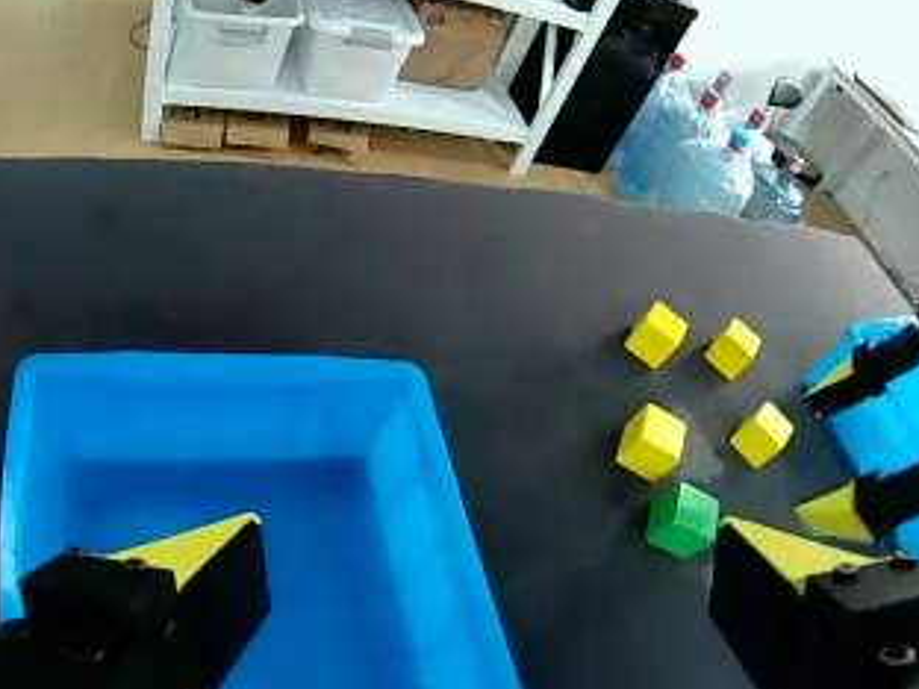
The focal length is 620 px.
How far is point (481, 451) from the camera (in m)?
0.330
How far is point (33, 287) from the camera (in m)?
0.276
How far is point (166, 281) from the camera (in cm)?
31.8
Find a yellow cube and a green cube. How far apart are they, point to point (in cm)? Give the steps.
Yellow cube: pixel (652, 437), depth ~ 34.7 cm
Green cube: pixel (684, 516), depth ~ 31.8 cm
Difference in the image plane ~ 4.2 cm
Depth difference = 34.7 - 31.8 = 2.9 cm
Straight-line distance = sqrt(difference in the image plane**2 + depth difference**2) = sqrt(4.2**2 + 2.9**2) = 5.1 cm
